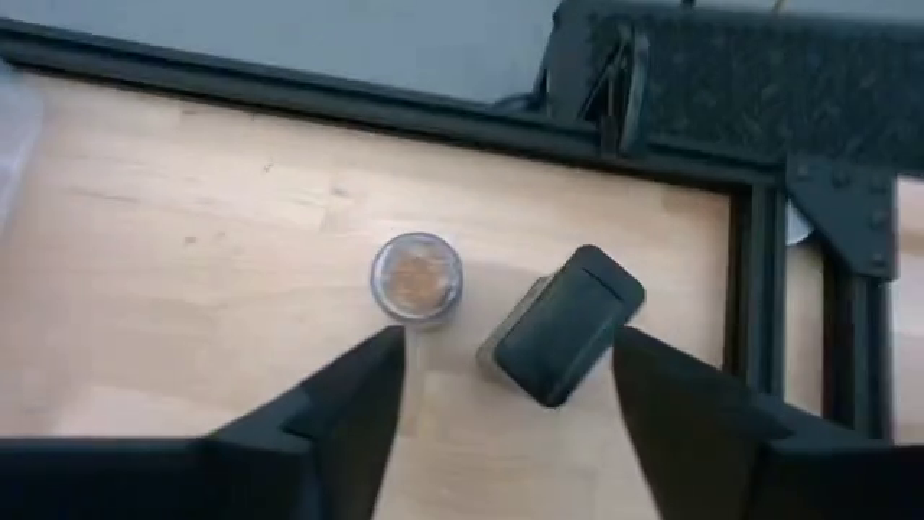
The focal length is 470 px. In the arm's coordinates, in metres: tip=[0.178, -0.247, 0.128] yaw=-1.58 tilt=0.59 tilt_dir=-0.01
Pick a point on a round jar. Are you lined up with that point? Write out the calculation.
Round jar: at (417, 275)
Where the gripper would land: (495, 351)
Gap right in the picture ≈ -0.030 m
Gap up in the picture ≈ 0.032 m
Picture right, in the arm's axes = (cos(yaw), sin(yaw)) = (cos(-1.58), sin(-1.58)) = (-0.009, -1.000)
Picture up, in the arm's axes = (-sin(yaw), cos(yaw)) = (1.000, -0.009)
Move = gap right × picture right + gap up × picture up = -0.030 × (-0.009, -1.000) + 0.032 × (1.000, -0.009) = (0.032, 0.030) m
Goal = tip + move = (0.178, -0.247) + (0.032, 0.030) = (0.210, -0.217) m
Distance to move = √(0.032² + 0.030²) = 0.044 m
Lined up (within 0.02 m)? 0.044 ≥ 0.02, so no
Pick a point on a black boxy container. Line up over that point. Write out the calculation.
Black boxy container: at (562, 327)
Where the gripper would land: (495, 351)
Gap right in the picture ≈ 0.024 m
Gap up in the picture ≈ 0.008 m
Picture right, in the arm's axes = (cos(yaw), sin(yaw)) = (cos(-1.58), sin(-1.58)) = (-0.009, -1.000)
Picture up, in the arm's axes = (-sin(yaw), cos(yaw)) = (1.000, -0.009)
Move = gap right × picture right + gap up × picture up = 0.024 × (-0.009, -1.000) + 0.008 × (1.000, -0.009) = (0.008, -0.024) m
Goal = tip + move = (0.178, -0.247) + (0.008, -0.024) = (0.186, -0.271) m
Distance to move = √(0.008² + (-0.024)²) = 0.025 m
Lined up before the move (within 0.02 m)? 0.025 ≥ 0.02, so no
